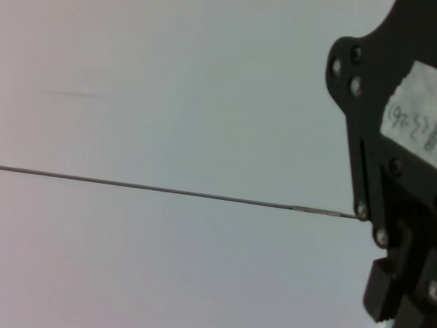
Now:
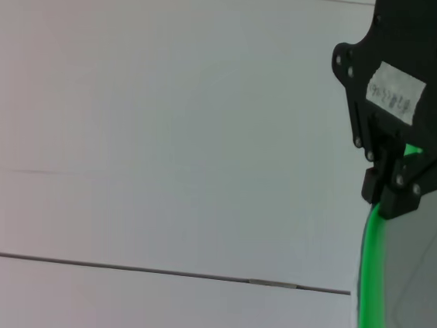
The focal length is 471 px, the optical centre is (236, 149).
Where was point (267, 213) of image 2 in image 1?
[313, 141]
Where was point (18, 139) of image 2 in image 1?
[62, 61]
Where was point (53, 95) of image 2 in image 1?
[96, 17]
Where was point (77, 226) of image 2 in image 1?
[123, 148]
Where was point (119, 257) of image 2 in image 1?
[164, 180]
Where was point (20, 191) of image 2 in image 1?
[66, 113]
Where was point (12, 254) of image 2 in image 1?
[60, 174]
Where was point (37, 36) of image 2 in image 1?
out of view
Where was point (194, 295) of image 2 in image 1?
[238, 219]
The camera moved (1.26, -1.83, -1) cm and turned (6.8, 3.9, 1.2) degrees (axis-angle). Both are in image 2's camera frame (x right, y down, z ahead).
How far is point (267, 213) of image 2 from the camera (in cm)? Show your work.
Same point in image 1: (313, 141)
Lens distortion: small
Corrected for the turn = (313, 141) rotated by (-6.8, -3.9, -1.2) degrees = (281, 196)
Shift in y = 196 - 213 = -17 px
Pixels from centre = 196 - 149 = 47 px
Depth = (focal length * move down - pixels from centre * move ahead) / shift = (471 * (-1.83) - 47 * (-1)) / (-17) = (-861.93 - (-47)) / (-17) = -814.93 / (-17) = 47.9 cm
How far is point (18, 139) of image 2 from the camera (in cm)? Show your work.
Same point in image 1: (62, 61)
Lens distortion: small
Corrected for the turn = (62, 61) rotated by (-6.8, -3.9, -1.2) degrees = (26, 120)
Shift in y = 120 - 139 = -19 px
Pixels from centre = 120 - 149 = -29 px
Depth = (focal length * move down - pixels from centre * move ahead) / shift = (471 * (-1.83) - (-29) * (-1)) / (-19) = (-861.93 - 29) / (-19) = -890.93 / (-19) = 46.9 cm
